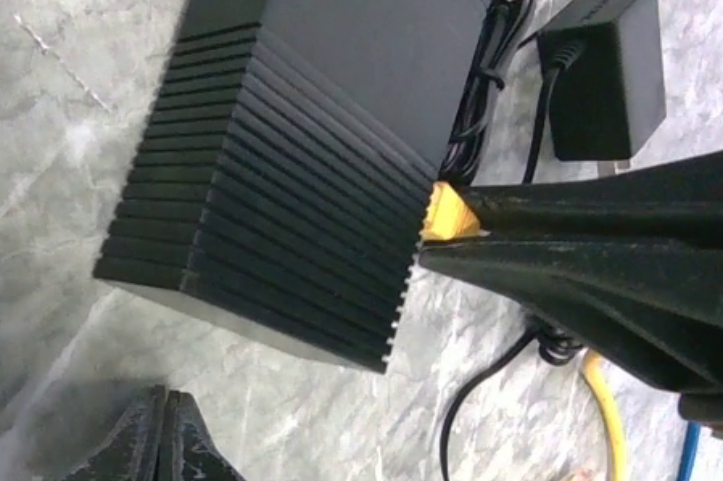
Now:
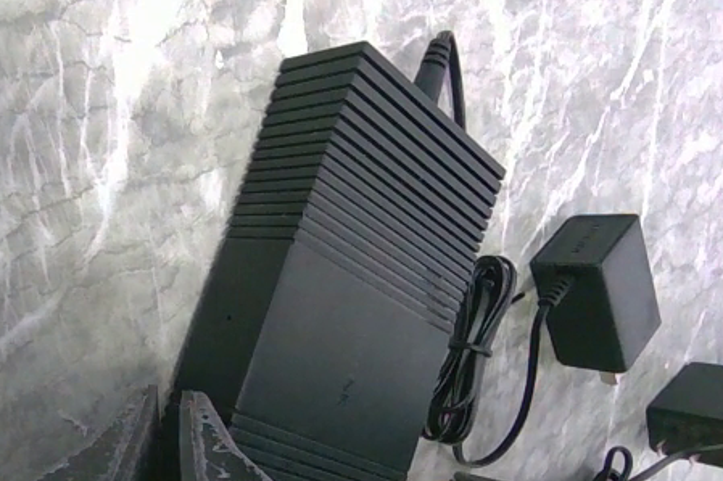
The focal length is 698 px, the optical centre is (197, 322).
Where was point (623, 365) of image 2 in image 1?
[628, 150]
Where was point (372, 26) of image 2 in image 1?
out of view
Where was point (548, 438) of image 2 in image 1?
hidden
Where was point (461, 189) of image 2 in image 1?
out of view
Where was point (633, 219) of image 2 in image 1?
out of view
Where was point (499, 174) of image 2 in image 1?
out of view
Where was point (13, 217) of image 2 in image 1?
out of view
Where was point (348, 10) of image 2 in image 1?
out of view
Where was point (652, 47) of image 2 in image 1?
out of view
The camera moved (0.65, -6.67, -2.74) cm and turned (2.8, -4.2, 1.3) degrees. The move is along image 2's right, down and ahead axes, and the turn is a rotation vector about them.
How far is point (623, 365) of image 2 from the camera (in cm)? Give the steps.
In image 1: (628, 150)
Lens distortion: small
Corrected for the turn = (628, 150) rotated by (-2.8, 4.2, -1.3) degrees = (693, 168)
Parallax in y = 168 - 365 = -197 px
Pixels from centre = 168 - 322 = -154 px
Depth = (focal length × move down - pixels from centre × move ahead) / parallax = (698 × (-6.67) - (-154) × (-2.74)) / (-197) = (-4655.66 - 421.96) / (-197) = -5077.62 / (-197) = 25.8 cm
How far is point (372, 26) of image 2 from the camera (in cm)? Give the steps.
In image 1: out of view, so can't triangulate
Depth ≈ 19.7 cm
